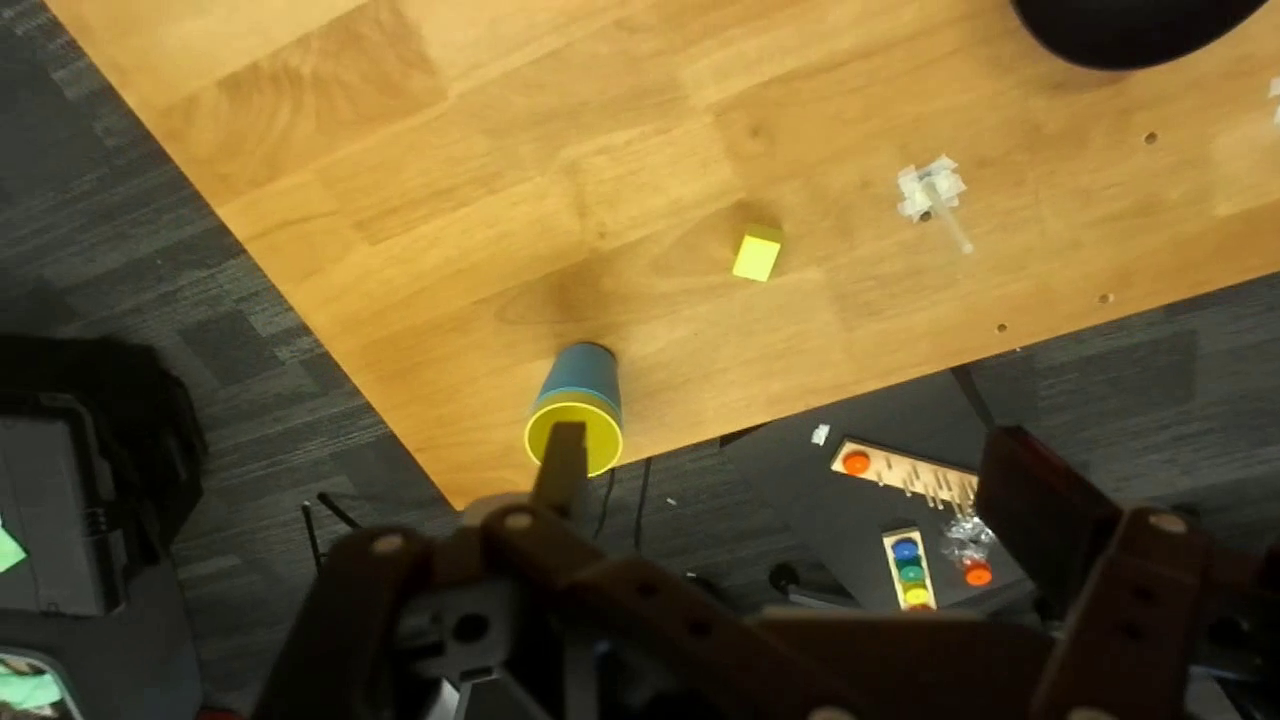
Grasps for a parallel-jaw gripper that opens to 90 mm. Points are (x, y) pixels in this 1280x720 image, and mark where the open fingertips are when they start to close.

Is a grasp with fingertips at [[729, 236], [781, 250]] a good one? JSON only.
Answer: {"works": true}

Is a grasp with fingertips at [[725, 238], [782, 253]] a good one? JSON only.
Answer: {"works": true}

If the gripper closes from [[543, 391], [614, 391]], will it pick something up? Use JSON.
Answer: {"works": false, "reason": "too_narrow"}

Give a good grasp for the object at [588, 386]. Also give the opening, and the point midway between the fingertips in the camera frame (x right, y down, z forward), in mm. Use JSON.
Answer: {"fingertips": [[526, 385], [634, 399]], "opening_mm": 88, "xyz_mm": [-50, 23, 594]}

